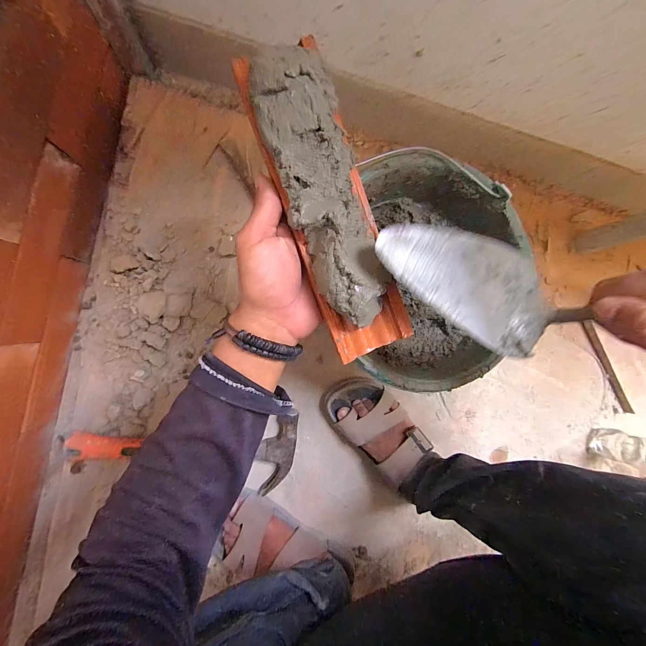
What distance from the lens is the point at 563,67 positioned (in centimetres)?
33.8

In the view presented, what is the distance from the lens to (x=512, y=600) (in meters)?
0.280

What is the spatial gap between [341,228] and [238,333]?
0.343ft

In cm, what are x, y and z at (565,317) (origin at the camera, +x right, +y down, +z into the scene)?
(18.9, -0.4, 22.9)

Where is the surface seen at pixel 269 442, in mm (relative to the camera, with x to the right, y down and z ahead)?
(-84, 187, 457)

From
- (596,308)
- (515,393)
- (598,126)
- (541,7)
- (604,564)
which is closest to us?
(596,308)

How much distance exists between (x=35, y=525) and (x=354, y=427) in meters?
0.482

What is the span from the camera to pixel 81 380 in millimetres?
428

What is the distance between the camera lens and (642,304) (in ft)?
0.602

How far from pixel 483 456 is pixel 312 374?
351 mm

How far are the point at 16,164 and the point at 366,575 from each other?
2.401ft

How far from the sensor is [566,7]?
283 mm

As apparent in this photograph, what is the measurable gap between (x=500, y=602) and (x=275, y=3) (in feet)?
2.215

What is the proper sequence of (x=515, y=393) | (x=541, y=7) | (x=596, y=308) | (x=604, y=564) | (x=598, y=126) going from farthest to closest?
1. (x=515, y=393)
2. (x=598, y=126)
3. (x=541, y=7)
4. (x=604, y=564)
5. (x=596, y=308)

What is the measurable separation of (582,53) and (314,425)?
0.576 meters

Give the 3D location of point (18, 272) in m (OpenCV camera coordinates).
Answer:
(-0.334, -0.055, 0.321)

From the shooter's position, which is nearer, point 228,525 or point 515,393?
point 228,525

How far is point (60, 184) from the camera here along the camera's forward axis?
35.3cm

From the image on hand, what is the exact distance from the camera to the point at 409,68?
0.381 metres

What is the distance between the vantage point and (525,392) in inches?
21.46

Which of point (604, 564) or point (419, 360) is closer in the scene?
point (604, 564)

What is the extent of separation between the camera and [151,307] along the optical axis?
0.418m

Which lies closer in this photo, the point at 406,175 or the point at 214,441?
the point at 214,441
